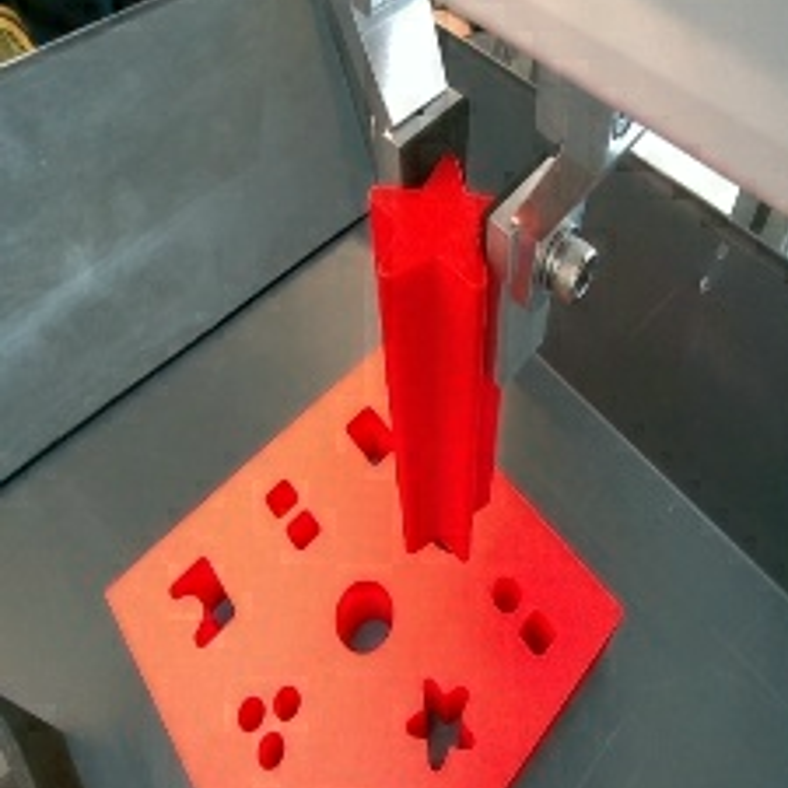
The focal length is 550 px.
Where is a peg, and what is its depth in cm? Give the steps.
Position in the image: (439, 362)
Edges: (387, 360), (492, 355)
Apparent span = √((492 − 387)² + (360 − 355)²) = 105 px
True span ≈ 2.6 cm
Depth = focal length × true span / apparent span = 550 × 2.6 / 105 = 13.6 cm
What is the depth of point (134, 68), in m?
0.42
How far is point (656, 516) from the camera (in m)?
0.42
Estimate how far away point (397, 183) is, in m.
0.13
